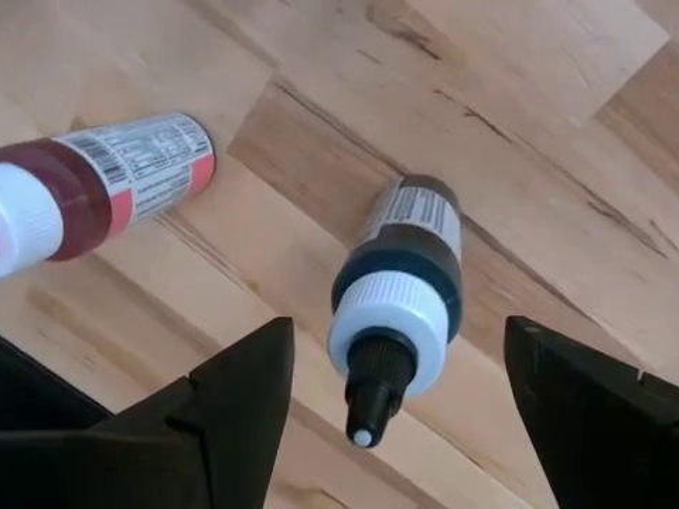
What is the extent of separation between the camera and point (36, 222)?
0.387 ft

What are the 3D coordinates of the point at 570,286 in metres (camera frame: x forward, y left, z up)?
(0.184, -0.095, -0.013)

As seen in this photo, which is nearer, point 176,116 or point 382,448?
point 176,116

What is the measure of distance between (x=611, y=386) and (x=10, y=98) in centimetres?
25.0

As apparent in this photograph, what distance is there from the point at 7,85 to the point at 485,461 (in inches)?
11.25

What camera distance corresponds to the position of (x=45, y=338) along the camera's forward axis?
26.5 cm

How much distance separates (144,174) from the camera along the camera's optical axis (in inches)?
5.90

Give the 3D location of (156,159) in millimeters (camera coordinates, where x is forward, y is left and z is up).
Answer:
(156, 61, 32)

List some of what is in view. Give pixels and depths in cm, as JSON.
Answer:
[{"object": "dark-topped bottle", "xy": [399, 294], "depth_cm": 10.3}]

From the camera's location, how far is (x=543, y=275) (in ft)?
0.61

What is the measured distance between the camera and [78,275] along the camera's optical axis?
0.24 meters

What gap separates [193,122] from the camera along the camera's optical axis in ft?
0.62

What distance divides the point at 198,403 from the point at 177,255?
0.17 meters

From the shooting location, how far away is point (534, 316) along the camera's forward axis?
193 millimetres

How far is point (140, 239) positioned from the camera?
0.730 feet

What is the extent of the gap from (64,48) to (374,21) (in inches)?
5.09

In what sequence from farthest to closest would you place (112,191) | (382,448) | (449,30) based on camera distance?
(382,448) > (449,30) > (112,191)

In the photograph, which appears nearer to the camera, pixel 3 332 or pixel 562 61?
pixel 562 61
